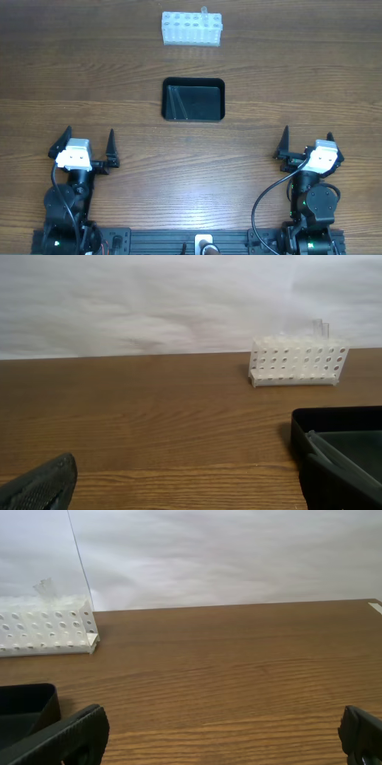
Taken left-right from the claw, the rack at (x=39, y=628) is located 32.0 cm left.
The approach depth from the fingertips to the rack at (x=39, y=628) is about 29.6 cm.
